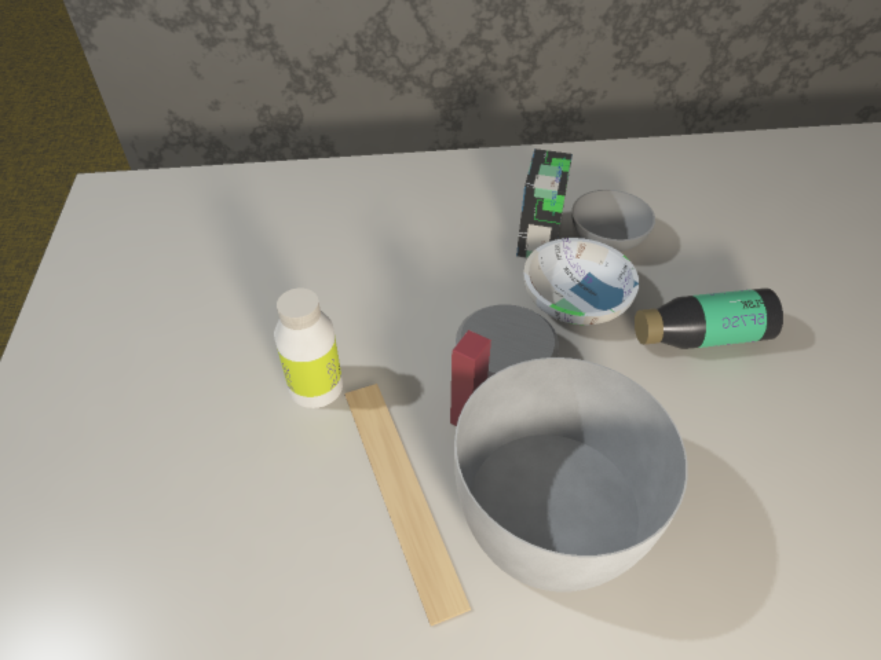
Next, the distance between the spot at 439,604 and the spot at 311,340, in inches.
8.0
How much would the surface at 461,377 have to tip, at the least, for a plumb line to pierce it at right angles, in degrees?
90
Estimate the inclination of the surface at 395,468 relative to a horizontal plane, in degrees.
0
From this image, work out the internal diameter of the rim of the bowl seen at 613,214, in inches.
3.0
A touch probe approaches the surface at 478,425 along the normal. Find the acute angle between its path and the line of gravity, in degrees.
83
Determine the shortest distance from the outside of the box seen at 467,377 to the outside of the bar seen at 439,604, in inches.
1.7
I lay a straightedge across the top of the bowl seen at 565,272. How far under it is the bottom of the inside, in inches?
1.2
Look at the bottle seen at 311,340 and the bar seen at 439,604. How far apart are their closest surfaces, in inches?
0.2
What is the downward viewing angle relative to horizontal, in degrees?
48
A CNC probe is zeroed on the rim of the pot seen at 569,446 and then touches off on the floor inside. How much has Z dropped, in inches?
3.2
